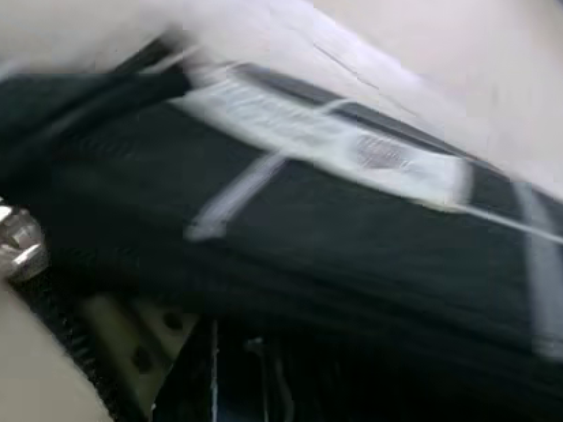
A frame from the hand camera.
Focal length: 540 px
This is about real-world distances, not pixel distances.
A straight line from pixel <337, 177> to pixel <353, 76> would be 5 inches long.
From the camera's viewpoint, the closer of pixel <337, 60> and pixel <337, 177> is pixel <337, 177>.
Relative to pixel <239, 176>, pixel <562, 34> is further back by 7 inches.
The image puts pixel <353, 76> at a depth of 9 inches.
